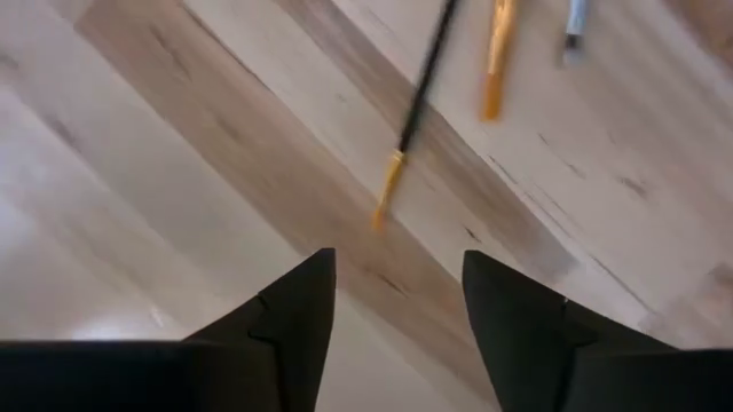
Ignoring left-right and up-down, how far ahead of the fingers along the gripper's pointing direction is the orange ferrule near x=393, y=175 (mm)? Roughly is fine.

60 millimetres

I'm the arm. In my wrist camera, how far is the orange ferrule near x=393, y=175 above or below where I'm pointing (mm)? Roughly is fine.

14 millimetres up

